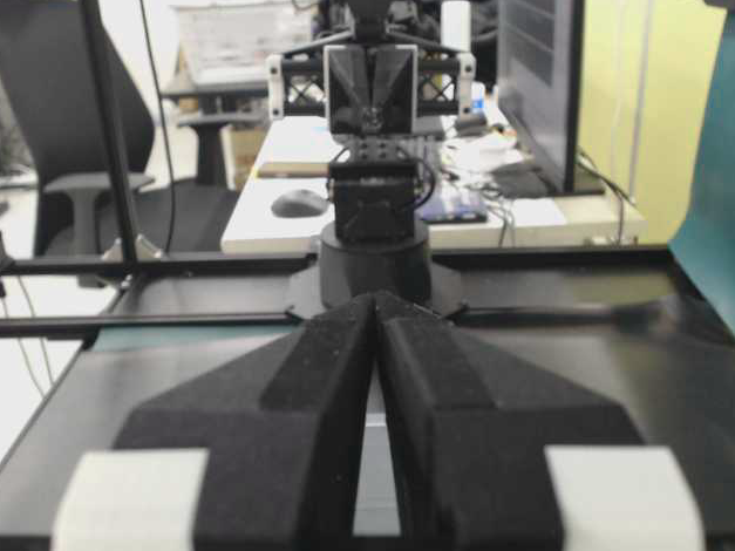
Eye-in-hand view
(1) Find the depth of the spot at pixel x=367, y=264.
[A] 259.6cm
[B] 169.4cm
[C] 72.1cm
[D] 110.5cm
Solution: C
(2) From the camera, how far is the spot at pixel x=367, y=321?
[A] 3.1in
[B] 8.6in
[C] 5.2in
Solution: C
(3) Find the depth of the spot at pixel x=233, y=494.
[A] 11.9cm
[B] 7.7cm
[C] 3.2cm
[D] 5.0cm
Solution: B
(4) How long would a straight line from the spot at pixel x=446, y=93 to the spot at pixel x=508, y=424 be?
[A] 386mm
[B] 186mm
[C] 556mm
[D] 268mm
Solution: C
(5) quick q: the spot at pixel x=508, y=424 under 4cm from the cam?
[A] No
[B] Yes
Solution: A
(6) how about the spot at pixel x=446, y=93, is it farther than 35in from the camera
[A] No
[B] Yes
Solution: A
